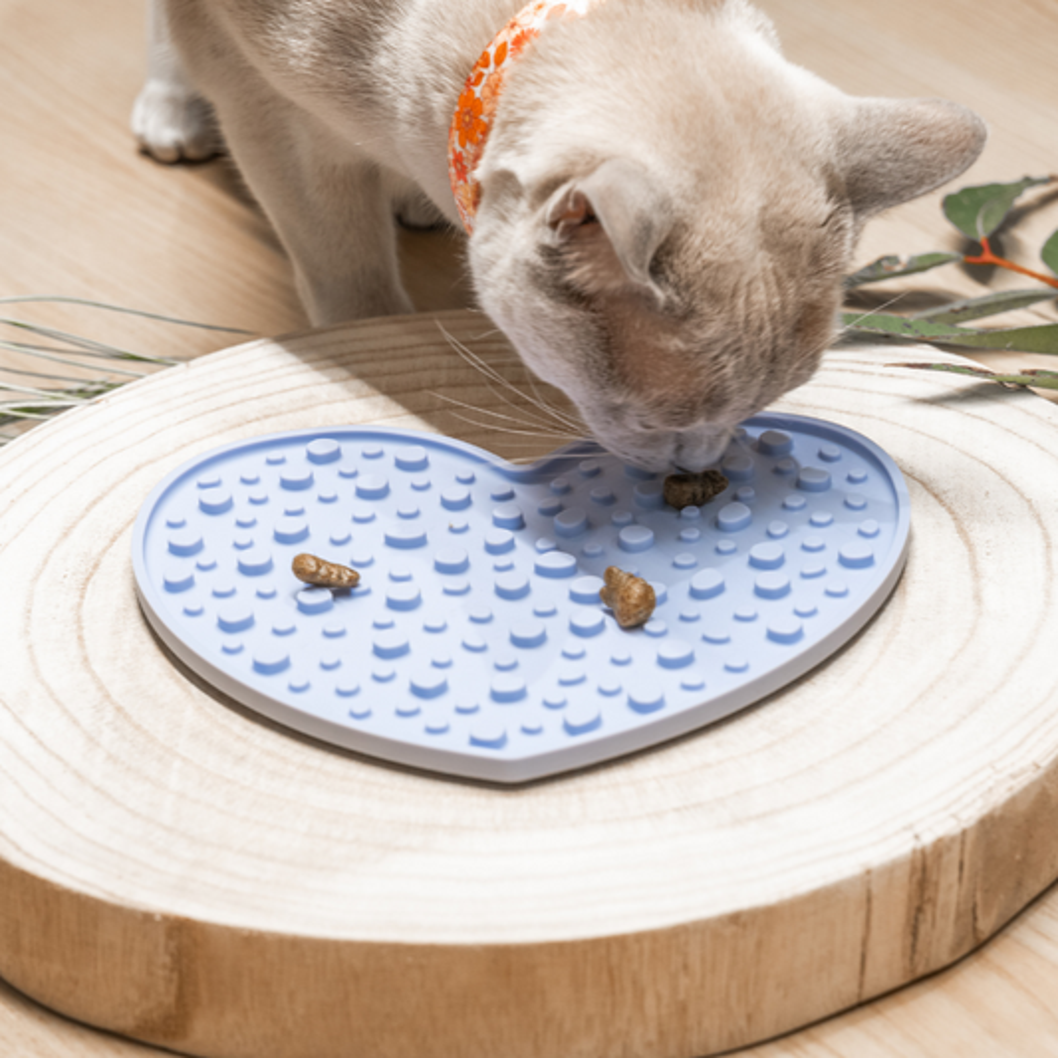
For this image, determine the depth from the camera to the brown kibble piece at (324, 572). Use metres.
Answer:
Roughly 0.513m.
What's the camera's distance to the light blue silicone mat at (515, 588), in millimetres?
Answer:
Roughly 517mm.
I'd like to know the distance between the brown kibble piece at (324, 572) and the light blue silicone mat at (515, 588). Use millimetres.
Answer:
Roughly 49mm.
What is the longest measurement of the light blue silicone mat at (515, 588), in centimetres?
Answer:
Roughly 19.4cm.
